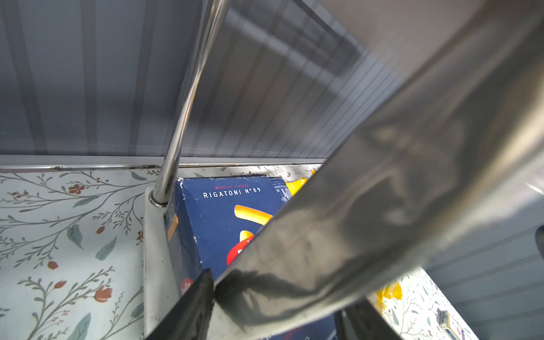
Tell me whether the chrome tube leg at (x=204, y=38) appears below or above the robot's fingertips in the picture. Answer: In the picture, the chrome tube leg at (x=204, y=38) is above the robot's fingertips.
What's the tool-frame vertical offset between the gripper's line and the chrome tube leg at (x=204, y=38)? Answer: In the eye-in-hand camera, the up/down gap between the gripper's aim and the chrome tube leg at (x=204, y=38) is 108 mm up.
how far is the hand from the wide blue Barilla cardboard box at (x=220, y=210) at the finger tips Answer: The Euclidean distance from the gripper fingertips to the wide blue Barilla cardboard box is 130 mm.
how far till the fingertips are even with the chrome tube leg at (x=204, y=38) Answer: The gripper's remaining advance to be level with the chrome tube leg at (x=204, y=38) is 128 mm.
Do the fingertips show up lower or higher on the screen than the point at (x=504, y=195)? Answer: In the frame, the fingertips appear lower than the point at (x=504, y=195).
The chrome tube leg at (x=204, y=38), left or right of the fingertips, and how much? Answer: Laterally, the chrome tube leg at (x=204, y=38) lies away from the gripper tips by 56 mm to the left.
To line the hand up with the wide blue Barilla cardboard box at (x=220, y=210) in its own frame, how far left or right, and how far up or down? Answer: Aligning the claw with the wide blue Barilla cardboard box at (x=220, y=210) in the end effector's frame takes 57 mm to the left and 45 mm down.
